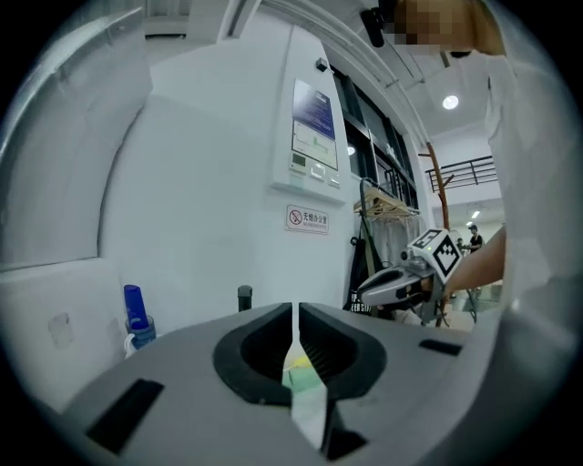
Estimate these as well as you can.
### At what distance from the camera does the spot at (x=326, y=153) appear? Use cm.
67.3cm

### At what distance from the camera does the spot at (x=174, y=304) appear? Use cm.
32.8cm

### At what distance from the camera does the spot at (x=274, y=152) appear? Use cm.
52.7cm

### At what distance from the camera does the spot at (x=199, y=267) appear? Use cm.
38.9cm

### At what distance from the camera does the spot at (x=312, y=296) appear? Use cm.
61.7cm

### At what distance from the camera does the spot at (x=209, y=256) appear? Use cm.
40.9cm

